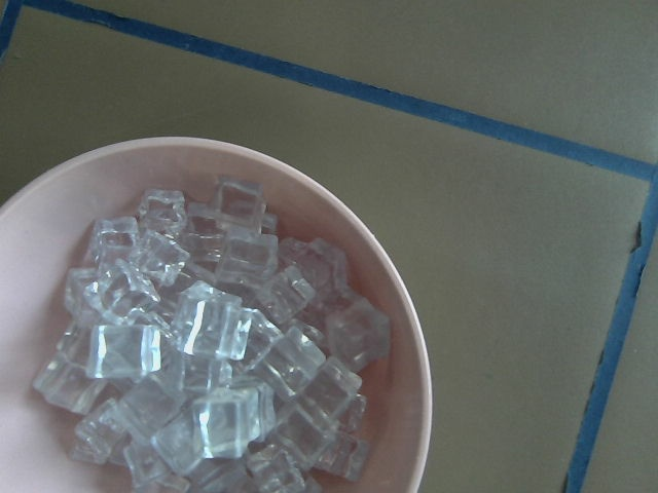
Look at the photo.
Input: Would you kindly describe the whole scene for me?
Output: A pale pink bowl holding many clear, ice-like cubes sits on a plain brownish-grey surface. Strips of blue tape mark lines on the surface along the top and right of the view.
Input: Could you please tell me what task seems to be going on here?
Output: It looks like a robot or hand-held gripper may be about to pick up or scoop some of the clear cubes from the bowl.
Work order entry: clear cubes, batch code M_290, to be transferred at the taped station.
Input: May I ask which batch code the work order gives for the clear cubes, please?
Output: M_290
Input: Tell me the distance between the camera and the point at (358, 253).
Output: Approximately 205 mm
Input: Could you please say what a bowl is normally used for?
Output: Holding food or other items
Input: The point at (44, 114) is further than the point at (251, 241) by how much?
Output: Approximately 65 mm
